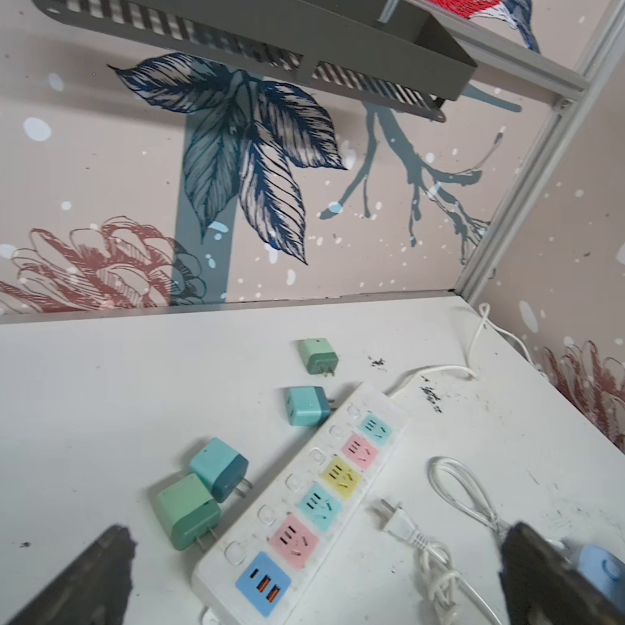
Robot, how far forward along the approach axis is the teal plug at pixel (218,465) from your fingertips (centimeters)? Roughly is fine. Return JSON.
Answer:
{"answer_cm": 23}
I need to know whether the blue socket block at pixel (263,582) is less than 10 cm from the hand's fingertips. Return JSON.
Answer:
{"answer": false}
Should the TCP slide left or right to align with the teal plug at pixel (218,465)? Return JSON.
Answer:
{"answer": "left"}
